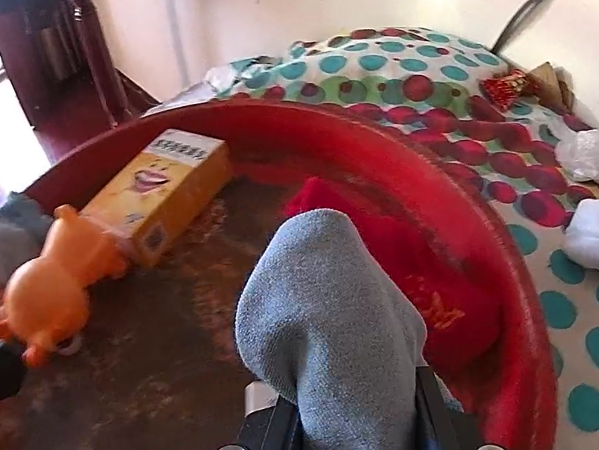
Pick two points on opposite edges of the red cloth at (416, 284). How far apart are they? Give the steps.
Actual size ≈ 10.3 cm
Edges: (310, 178), (483, 351)
Apparent size = √((483 − 310)² + (351 − 178)²) = 245 px
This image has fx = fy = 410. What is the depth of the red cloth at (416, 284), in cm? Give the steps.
Depth = focal length × actual size ÷ apparent size = 410 × 10.3 ÷ 245 = 17.2 cm
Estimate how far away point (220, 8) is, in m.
0.65
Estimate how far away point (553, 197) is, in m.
0.25
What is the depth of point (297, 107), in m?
0.24
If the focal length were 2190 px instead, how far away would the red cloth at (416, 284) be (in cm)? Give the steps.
Depth = focal length × actual size ÷ apparent size = 2190 × 10.3 ÷ 245 = 92.1 cm
